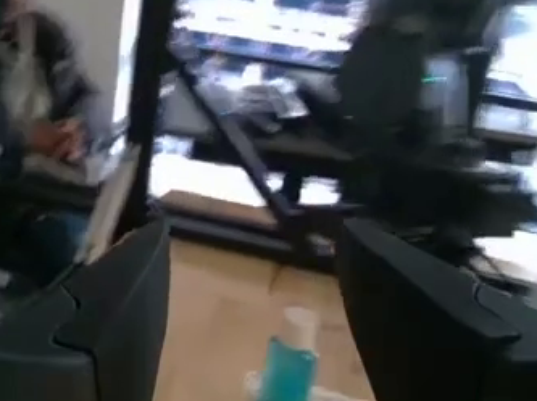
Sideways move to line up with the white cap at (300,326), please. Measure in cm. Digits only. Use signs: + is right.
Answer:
4.9
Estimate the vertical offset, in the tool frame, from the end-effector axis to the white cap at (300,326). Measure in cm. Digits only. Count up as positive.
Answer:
-17.9
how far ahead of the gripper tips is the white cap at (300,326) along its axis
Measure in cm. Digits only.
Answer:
18.8
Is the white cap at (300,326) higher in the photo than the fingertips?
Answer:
no
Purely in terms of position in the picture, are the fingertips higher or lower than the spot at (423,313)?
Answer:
higher
